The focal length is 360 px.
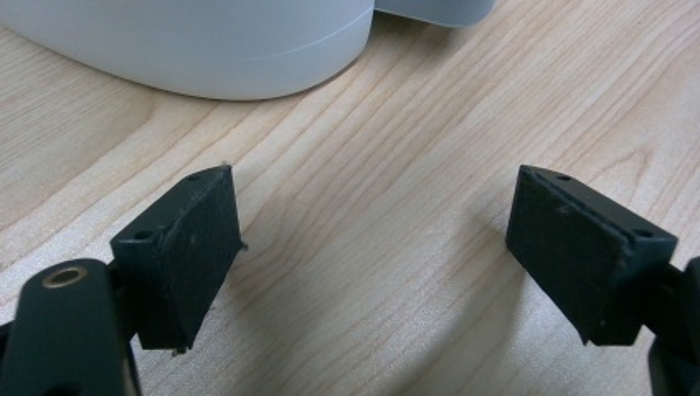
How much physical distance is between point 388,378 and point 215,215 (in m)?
0.06

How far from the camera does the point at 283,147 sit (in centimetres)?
11.4

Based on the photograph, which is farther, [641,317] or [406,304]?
[406,304]

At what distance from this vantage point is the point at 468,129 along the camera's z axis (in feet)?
0.39

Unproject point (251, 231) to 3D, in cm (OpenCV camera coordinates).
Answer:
(-2.8, 1.0, 10.3)

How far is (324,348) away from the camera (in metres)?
0.09

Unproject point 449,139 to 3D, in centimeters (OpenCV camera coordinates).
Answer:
(3.3, -1.9, 11.7)

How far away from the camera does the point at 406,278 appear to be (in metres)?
0.10

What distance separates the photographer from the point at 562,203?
7.0cm

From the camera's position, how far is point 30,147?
113mm

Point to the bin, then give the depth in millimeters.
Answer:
(205, 50), 100 millimeters

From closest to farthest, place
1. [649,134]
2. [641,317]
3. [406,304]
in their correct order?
[641,317]
[406,304]
[649,134]

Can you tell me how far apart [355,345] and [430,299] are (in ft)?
0.07

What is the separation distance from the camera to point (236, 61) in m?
0.10

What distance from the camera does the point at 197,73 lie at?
10.8 cm

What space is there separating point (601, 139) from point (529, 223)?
0.06 m

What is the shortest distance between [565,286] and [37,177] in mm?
146

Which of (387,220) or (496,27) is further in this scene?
(496,27)
